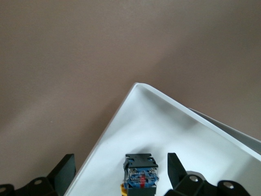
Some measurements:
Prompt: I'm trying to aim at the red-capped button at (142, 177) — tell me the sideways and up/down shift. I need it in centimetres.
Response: right: 2.3 cm, then down: 2.6 cm

